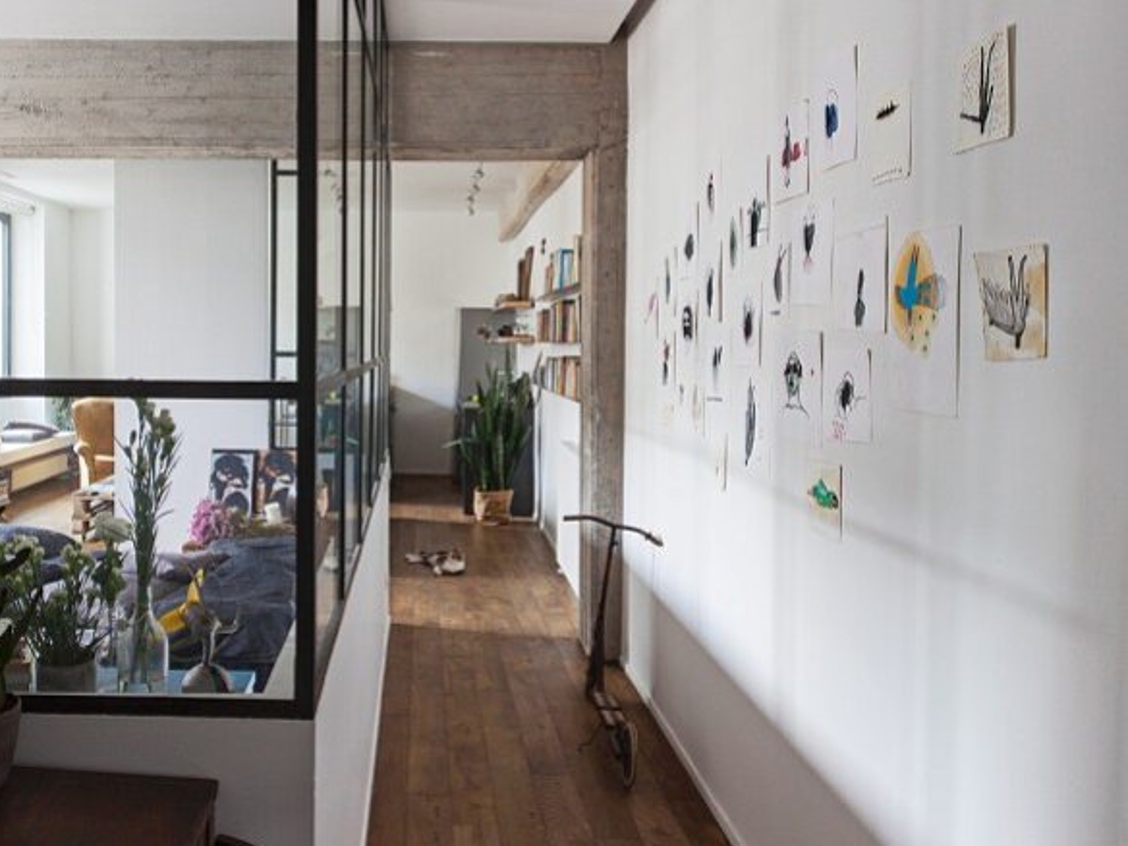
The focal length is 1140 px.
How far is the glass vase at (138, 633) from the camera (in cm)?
172.4
